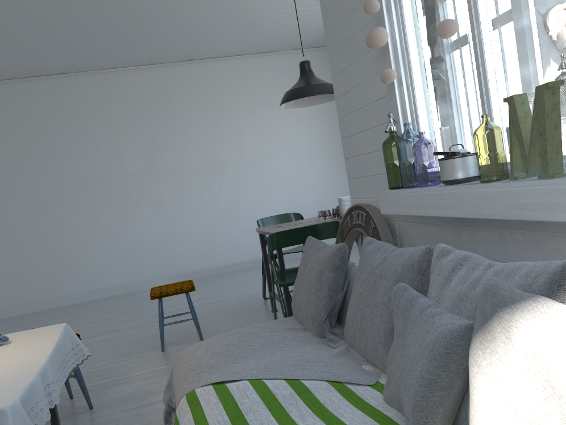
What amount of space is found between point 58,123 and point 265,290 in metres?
4.61

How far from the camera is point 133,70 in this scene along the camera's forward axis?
8391 mm

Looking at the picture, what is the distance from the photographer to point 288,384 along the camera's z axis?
2.03m

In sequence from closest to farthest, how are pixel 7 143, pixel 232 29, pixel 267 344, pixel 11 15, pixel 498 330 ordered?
pixel 498 330 → pixel 267 344 → pixel 11 15 → pixel 232 29 → pixel 7 143

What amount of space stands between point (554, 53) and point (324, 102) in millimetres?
3718

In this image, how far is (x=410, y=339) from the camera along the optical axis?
5.25 ft

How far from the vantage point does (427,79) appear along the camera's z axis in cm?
260

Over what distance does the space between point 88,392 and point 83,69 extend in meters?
5.76

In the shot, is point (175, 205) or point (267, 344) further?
point (175, 205)

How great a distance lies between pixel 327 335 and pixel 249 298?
12.9 ft

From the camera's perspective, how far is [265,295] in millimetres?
6117

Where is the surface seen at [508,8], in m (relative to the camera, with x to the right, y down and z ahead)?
(0.88, -0.79, 1.97)

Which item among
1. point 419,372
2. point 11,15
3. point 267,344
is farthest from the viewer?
point 11,15

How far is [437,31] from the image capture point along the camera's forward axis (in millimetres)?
2121

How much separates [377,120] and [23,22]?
188 inches

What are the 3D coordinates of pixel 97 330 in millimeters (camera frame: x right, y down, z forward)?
(-2211, 1409, 5995)

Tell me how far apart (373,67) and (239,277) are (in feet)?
18.2

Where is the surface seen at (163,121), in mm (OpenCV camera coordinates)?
(-2004, -1530, 8518)

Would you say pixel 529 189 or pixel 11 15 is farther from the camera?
pixel 11 15

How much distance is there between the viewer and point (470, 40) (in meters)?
2.21

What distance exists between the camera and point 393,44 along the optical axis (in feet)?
9.11

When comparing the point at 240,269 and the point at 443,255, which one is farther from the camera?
the point at 240,269

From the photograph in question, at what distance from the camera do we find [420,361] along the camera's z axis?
1424mm
